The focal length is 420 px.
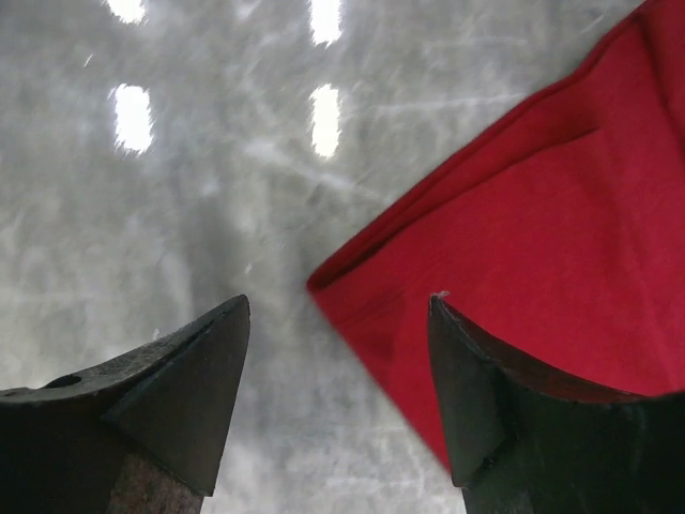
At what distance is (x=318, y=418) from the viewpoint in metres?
0.192

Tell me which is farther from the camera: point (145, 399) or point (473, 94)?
point (473, 94)

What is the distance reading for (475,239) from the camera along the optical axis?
7.29 inches

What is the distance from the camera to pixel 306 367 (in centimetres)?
18.5

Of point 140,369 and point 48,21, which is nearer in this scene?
point 140,369

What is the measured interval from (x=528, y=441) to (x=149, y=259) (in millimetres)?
144

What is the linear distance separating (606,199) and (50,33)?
230 mm

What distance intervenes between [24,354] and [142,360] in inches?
4.09

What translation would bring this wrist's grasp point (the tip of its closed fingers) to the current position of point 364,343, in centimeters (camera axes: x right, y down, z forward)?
(1.1, 2.0, 3.6)

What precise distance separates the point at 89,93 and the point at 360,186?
0.333ft

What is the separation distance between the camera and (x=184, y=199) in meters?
0.157

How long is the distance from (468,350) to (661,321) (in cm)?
19.0

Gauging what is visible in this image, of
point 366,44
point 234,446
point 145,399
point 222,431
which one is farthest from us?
point 234,446

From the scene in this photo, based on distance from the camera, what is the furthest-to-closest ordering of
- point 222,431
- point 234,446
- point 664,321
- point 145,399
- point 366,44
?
1. point 664,321
2. point 234,446
3. point 366,44
4. point 222,431
5. point 145,399

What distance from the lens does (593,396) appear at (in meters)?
0.063

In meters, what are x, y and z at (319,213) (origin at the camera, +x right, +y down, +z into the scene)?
(-0.013, -0.017, 0.170)

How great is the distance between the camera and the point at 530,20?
0.567 feet

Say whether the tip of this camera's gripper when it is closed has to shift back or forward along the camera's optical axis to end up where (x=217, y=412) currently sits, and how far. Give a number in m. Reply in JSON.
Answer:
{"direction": "back", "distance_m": 0.034}

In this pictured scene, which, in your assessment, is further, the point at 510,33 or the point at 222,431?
the point at 510,33

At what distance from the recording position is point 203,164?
156 mm

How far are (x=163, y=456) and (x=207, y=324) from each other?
3.8 cm

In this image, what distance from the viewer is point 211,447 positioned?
110 millimetres

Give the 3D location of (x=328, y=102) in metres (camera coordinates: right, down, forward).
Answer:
(-0.009, -0.059, 0.161)

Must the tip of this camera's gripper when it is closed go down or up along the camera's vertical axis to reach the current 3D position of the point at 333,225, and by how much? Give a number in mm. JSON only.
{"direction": "up", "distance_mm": 30}

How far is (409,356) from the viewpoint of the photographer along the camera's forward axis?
0.627 feet

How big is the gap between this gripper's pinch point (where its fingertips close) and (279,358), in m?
0.048

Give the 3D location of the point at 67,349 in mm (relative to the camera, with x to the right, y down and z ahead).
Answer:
(-108, 36, 160)
